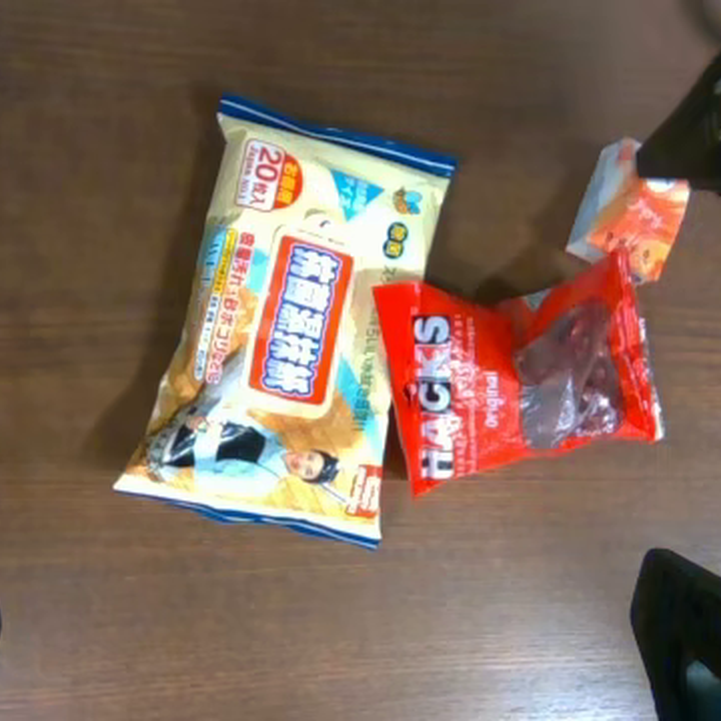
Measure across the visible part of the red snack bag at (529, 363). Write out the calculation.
True span ≈ 12.0 cm
Edges: (393, 391), (644, 341)
Span in the image = √((644 − 393)² + (391 − 341)²) = 256 px
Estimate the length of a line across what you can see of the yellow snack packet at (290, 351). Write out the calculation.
True span ≈ 21.7 cm
Edges: (244, 521), (351, 134)
Span in the image = √((351 − 244)² + (521 − 134)²) = 402 px
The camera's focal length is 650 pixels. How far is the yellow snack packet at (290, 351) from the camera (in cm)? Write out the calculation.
Depth = focal length × true span ÷ span in the image = 650 × 21.7 ÷ 402 = 35.1 cm
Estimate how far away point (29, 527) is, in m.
0.34
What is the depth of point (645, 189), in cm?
34.5
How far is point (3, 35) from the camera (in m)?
0.37
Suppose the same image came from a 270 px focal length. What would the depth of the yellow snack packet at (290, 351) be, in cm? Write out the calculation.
Depth = focal length × true span ÷ span in the image = 270 × 21.7 ÷ 402 = 14.6 cm
